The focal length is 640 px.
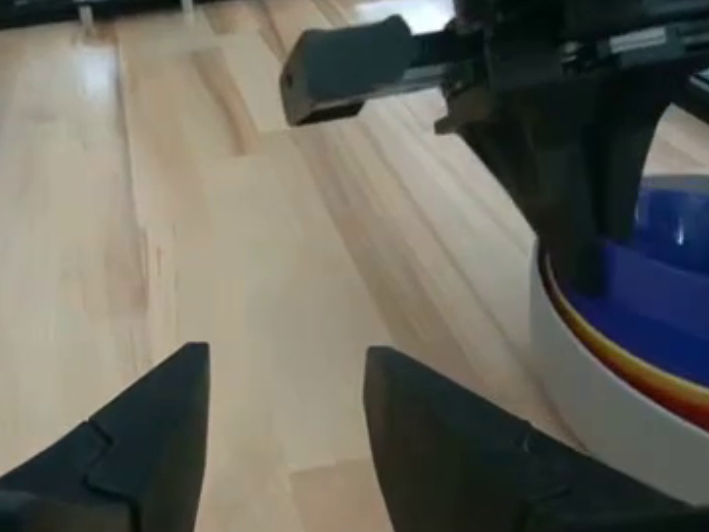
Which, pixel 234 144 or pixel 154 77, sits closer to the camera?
pixel 234 144

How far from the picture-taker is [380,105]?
488 mm

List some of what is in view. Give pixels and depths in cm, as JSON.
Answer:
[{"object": "grey bowl", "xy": [599, 401], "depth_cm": 22.7}, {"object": "yellow bowl", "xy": [694, 391], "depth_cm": 20.8}]

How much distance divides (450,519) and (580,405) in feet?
0.576

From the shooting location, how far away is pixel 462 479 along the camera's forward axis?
0.074m

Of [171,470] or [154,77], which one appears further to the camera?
[154,77]

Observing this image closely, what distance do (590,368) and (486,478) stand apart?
0.545 feet

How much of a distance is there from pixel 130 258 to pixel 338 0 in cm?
44.6

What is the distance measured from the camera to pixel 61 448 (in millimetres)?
64

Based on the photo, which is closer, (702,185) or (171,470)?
(171,470)

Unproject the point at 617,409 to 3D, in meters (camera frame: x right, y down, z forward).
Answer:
(0.083, 0.046, 0.222)

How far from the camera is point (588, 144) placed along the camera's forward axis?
0.224 metres

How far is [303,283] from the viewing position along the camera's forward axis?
329 millimetres

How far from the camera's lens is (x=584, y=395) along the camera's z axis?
0.233 metres

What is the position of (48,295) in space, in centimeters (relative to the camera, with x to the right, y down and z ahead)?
(-15.9, 1.6, 31.0)

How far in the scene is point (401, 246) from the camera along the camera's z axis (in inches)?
14.03

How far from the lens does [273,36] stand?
0.591 metres

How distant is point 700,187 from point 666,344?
108mm
